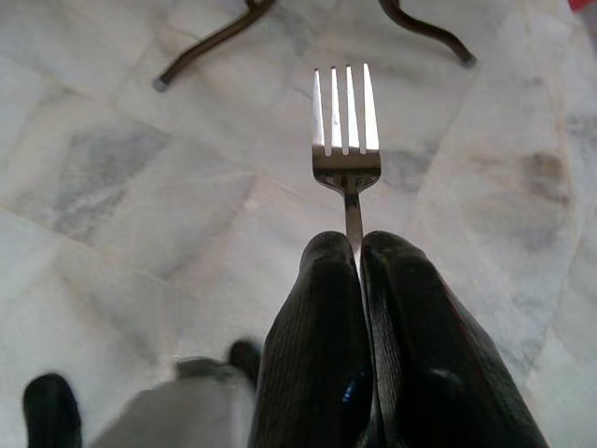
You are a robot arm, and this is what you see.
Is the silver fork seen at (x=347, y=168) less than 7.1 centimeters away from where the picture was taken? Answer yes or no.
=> no
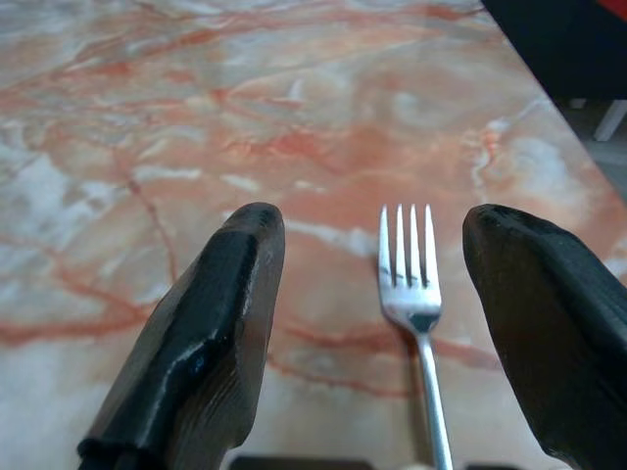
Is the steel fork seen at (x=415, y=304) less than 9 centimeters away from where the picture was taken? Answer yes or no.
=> no
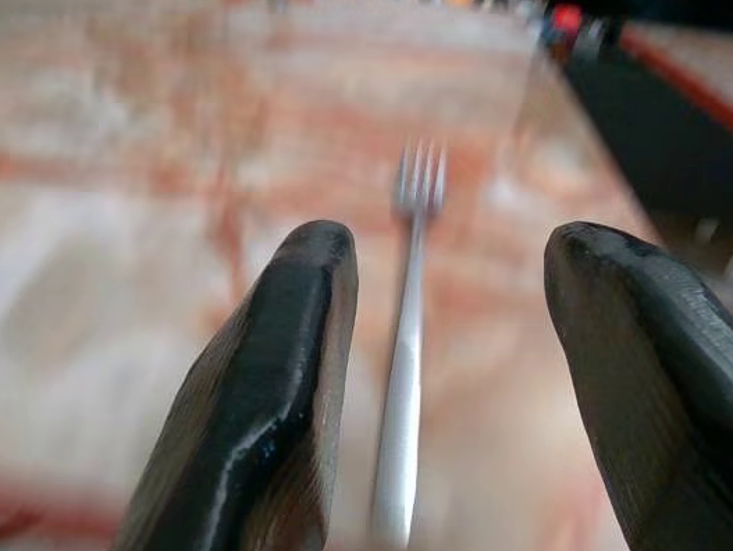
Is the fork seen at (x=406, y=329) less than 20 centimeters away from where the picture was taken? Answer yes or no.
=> yes
